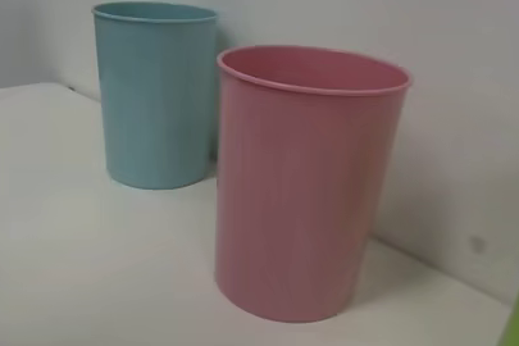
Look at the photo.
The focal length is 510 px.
Please report the distance between the lens and the light blue bin at <156, 78>. Give it in inches. A rough figure will do. Digits only.
Answer:
24
Please report the distance between the lens and the tapered pink bin at <301, 167>. Give it in inches. A rough figure will do. Digits only.
Answer:
15
Determine the physical width of the light blue bin at <156, 78>. Give it in inches. A rough figure will do. Digits only.
Answer:
6
